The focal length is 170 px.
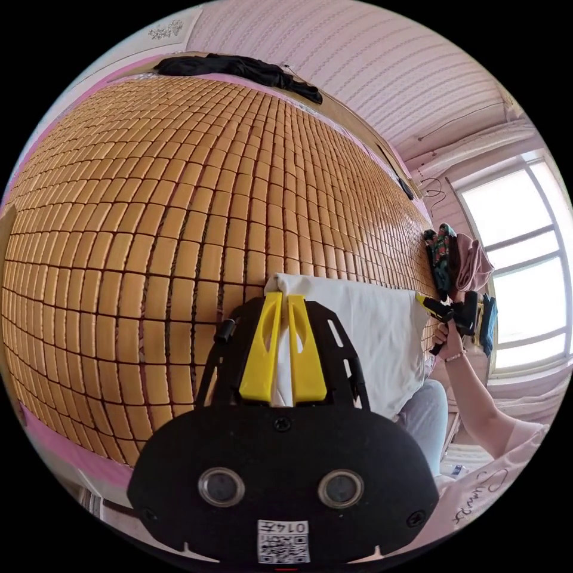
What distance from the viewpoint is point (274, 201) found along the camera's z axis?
0.778 ft

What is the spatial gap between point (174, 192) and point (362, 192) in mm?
474

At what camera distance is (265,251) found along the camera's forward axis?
0.21m

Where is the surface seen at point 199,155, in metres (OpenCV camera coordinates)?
(-0.137, -0.208, 0.182)

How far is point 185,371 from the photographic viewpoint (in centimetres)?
14.0

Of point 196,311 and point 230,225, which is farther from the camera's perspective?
point 230,225

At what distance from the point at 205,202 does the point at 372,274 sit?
1.111 feet

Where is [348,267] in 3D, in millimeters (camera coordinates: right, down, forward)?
(111, -47, 299)

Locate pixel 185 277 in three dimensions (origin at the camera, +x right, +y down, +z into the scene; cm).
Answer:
(-10.8, -1.6, 15.7)

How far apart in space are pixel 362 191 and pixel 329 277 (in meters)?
0.35

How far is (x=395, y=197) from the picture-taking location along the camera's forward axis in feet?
1.98

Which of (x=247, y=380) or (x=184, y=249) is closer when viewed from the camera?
(x=247, y=380)

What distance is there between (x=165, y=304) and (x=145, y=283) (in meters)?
0.03

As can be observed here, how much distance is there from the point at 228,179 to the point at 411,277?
591 millimetres

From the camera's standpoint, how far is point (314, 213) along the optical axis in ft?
0.93

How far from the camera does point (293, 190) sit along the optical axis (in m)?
0.27

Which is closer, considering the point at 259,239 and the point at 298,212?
the point at 259,239

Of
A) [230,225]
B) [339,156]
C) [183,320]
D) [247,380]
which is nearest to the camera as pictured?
[247,380]

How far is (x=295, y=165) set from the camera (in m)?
0.29

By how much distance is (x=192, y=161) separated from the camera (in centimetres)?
17.6

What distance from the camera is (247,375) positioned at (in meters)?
0.07

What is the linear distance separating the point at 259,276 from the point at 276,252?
43 millimetres

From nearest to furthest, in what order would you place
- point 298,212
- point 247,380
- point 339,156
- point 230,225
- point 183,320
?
1. point 247,380
2. point 183,320
3. point 230,225
4. point 298,212
5. point 339,156
